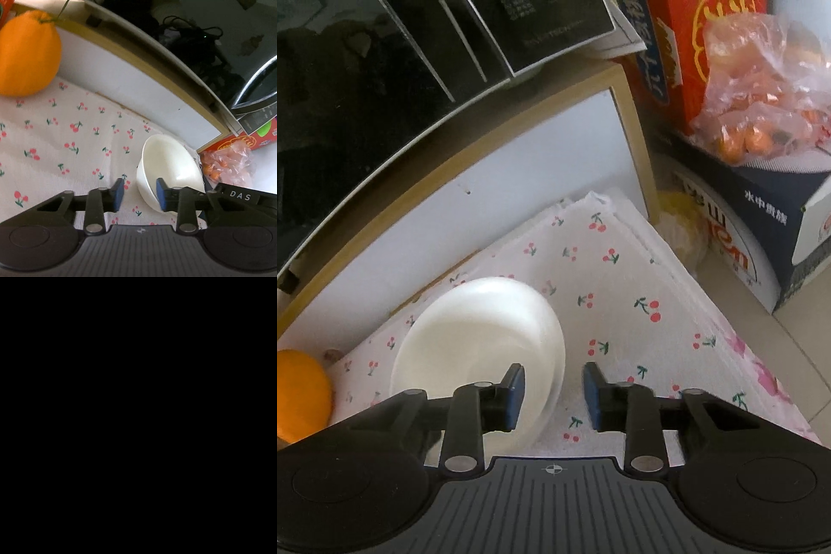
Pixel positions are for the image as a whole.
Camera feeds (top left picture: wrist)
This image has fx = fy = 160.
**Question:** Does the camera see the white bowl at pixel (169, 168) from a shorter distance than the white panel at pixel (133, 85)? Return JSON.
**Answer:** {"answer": true}

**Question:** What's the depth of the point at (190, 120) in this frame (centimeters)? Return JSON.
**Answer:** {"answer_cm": 31.7}

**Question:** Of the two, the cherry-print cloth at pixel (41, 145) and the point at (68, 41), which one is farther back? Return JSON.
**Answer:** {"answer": "point at (68, 41)"}

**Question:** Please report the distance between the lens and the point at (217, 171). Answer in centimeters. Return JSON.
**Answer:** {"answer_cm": 47.1}

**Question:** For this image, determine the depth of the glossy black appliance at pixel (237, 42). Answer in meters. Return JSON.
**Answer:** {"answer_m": 0.152}

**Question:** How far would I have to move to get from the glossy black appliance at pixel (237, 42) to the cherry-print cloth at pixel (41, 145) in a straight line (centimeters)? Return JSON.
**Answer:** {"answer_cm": 26.6}

